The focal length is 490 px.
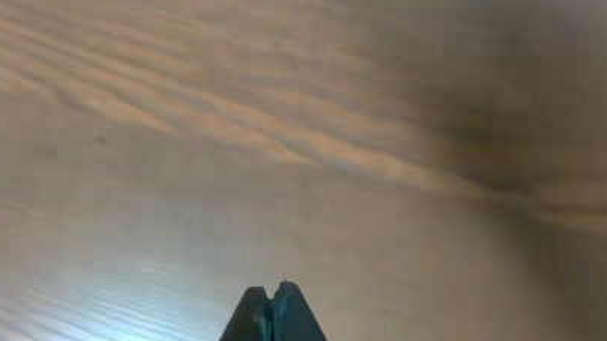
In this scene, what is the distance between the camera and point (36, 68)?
358mm

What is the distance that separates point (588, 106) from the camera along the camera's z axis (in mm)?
364

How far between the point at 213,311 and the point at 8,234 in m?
0.156

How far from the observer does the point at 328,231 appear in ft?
1.120

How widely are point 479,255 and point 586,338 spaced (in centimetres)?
8.3

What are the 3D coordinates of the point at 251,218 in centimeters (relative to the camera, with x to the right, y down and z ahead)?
(-3.7, 3.3, 34.1)

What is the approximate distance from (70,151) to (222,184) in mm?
115

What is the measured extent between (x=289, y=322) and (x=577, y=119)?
1.148ft

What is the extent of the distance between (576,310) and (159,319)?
275 mm

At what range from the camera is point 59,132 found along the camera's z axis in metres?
0.349

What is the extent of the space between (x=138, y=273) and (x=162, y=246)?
2.4cm

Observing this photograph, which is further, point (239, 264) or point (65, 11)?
point (65, 11)

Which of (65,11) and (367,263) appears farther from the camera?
(65,11)

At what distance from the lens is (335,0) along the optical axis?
375 mm

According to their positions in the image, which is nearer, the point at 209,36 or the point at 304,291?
the point at 304,291

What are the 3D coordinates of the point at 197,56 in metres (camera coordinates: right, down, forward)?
(-0.081, -0.086, 0.363)

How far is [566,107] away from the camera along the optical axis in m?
0.363

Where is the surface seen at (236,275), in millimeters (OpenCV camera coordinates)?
(-46, 71, 334)

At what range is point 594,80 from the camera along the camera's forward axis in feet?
1.208

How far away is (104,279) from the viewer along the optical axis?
1.083ft

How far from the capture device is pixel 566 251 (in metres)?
0.344
